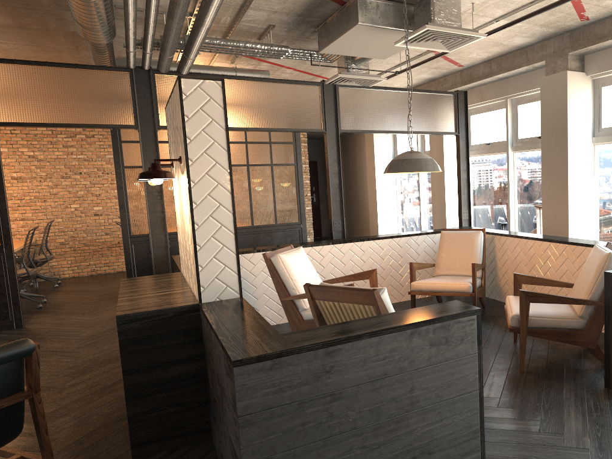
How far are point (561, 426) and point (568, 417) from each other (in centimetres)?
13

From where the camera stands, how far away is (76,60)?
7365 mm

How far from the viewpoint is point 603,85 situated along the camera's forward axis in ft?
17.0

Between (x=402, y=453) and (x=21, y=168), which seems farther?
(x=21, y=168)

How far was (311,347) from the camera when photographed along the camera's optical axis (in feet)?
7.21

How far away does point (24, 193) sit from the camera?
33.5ft

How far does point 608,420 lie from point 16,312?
637 cm

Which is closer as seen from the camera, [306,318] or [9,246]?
[306,318]

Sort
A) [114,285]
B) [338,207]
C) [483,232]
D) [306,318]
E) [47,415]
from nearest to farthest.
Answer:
[47,415]
[306,318]
[483,232]
[338,207]
[114,285]

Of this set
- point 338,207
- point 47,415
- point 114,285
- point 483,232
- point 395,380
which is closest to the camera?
point 395,380

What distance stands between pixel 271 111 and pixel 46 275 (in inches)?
210

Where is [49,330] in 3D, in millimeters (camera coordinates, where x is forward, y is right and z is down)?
(6581, -2649, 1105)

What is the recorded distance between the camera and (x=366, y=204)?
12.1m

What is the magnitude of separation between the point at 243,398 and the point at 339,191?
15.3ft

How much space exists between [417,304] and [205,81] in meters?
3.72

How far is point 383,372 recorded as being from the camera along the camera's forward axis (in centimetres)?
230

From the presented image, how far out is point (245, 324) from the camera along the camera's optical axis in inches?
104

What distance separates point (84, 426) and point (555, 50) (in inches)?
220

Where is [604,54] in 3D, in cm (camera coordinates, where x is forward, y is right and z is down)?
(493, 323, -198)

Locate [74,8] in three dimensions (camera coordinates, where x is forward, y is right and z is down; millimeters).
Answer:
(4228, -1549, -1562)

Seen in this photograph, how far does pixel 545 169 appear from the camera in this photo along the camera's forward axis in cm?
559

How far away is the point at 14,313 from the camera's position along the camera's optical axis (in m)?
6.80
